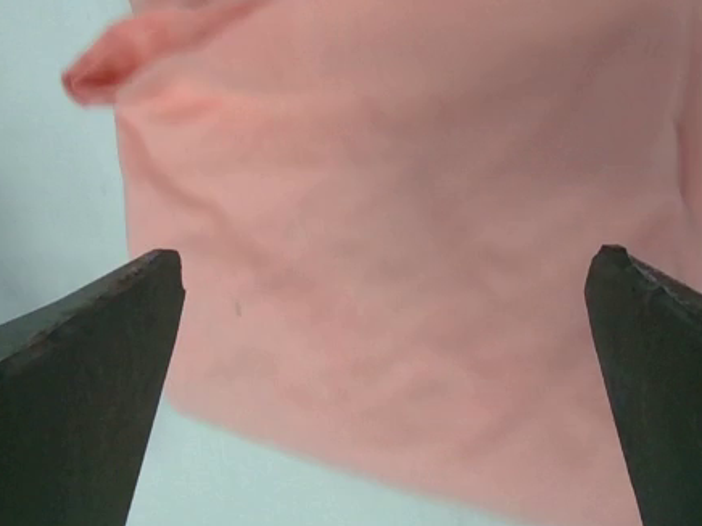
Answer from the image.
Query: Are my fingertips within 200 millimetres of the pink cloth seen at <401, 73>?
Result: Yes.
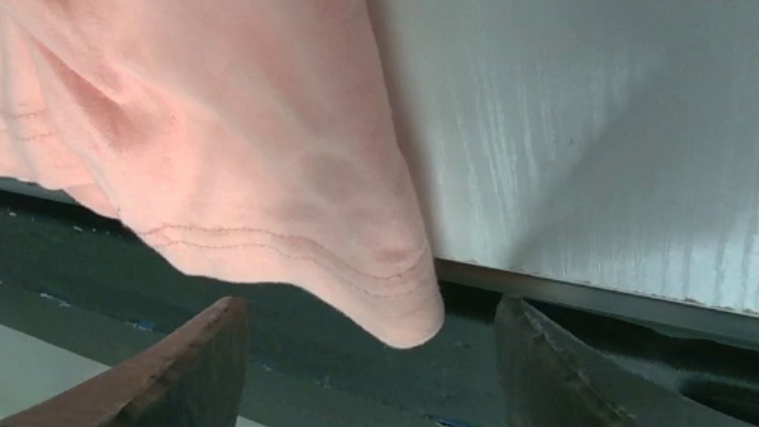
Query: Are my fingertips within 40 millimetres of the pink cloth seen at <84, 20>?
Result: No.
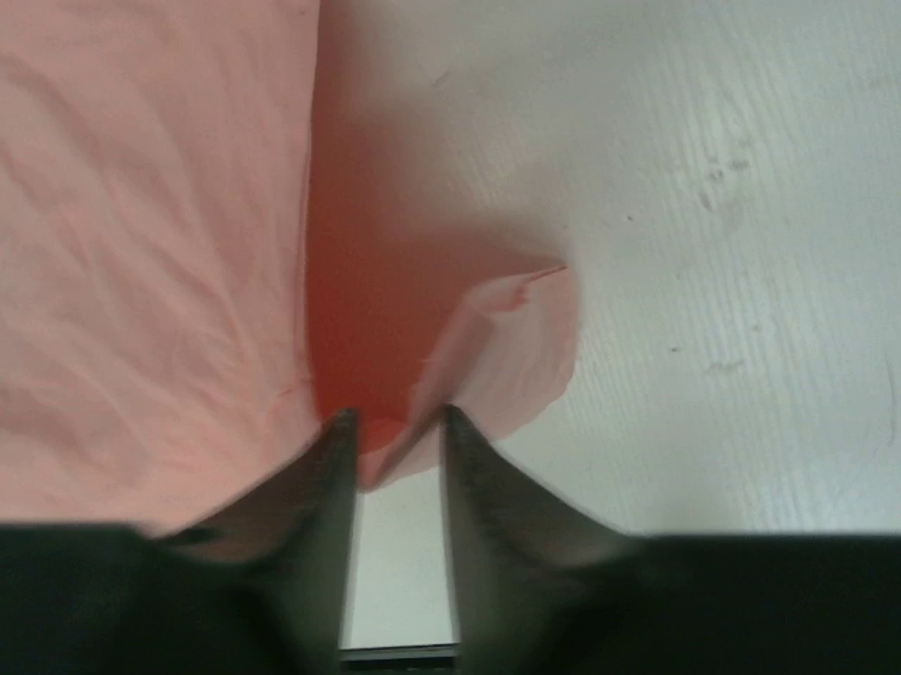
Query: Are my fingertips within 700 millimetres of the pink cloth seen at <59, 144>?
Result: Yes.
